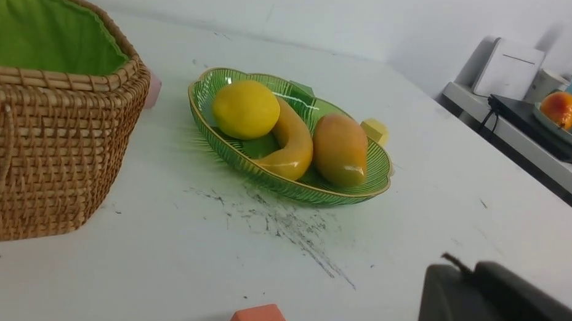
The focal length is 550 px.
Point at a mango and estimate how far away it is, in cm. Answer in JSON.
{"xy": [340, 139], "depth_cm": 58.6}
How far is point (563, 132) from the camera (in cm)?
111.1
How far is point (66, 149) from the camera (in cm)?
34.8
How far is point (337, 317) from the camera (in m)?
0.437
